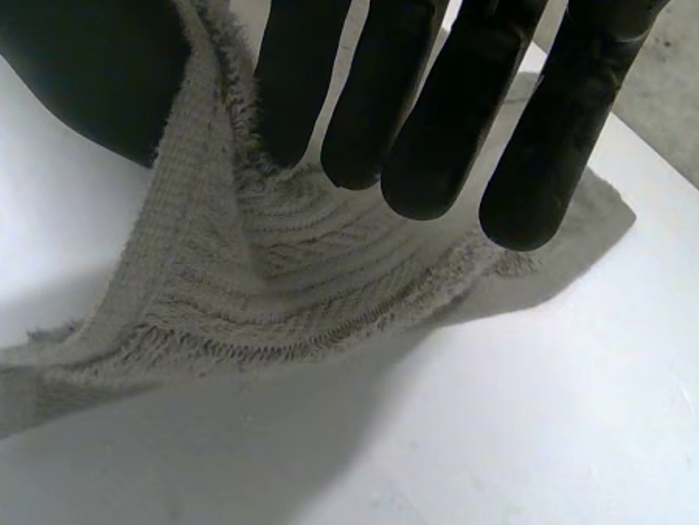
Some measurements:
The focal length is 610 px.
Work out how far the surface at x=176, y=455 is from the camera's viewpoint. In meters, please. 0.245 meters
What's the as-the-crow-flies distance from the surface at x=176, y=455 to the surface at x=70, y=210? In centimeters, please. 12.4 centimeters
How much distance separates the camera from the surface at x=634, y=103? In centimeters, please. 60.8 centimeters
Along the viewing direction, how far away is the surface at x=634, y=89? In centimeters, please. 60.3 centimeters
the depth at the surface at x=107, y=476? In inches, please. 9.1 inches
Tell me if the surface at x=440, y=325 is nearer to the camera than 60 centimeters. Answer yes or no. yes
